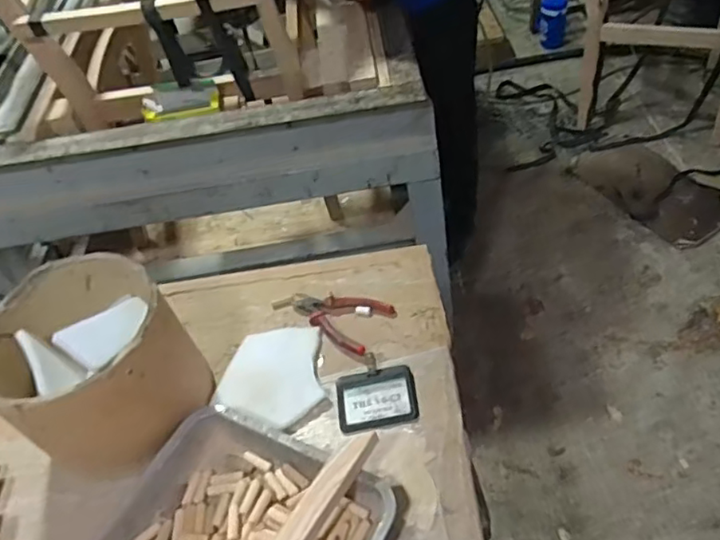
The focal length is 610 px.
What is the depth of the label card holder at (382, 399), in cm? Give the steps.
Edges: (337, 407), (416, 391)
True size ≈ 10.7 cm
Size in pixels = √((416 − 337)² + (407 − 391)²) = 81 px
Distance = focal length × true size / size in pixels = 610 × 10.7 / 81 = 80.6 cm
